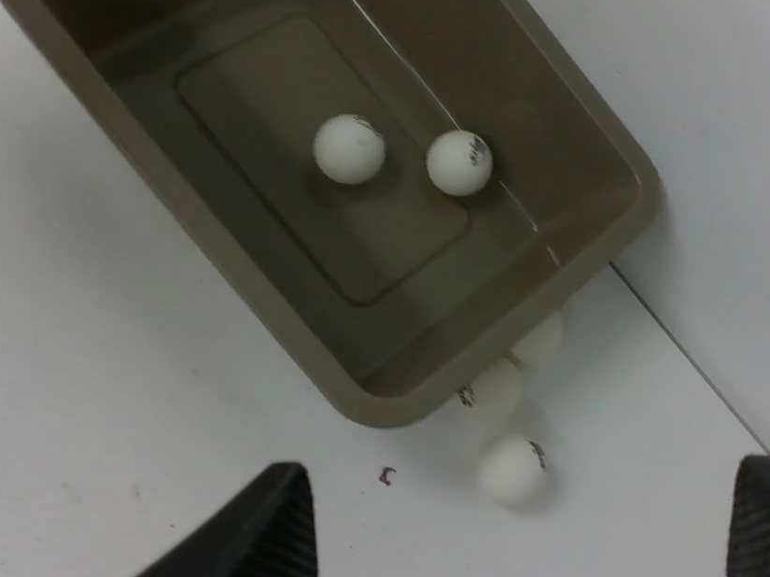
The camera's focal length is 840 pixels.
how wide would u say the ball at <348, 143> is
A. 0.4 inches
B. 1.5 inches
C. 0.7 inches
B
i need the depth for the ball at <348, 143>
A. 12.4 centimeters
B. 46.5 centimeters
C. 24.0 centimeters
B
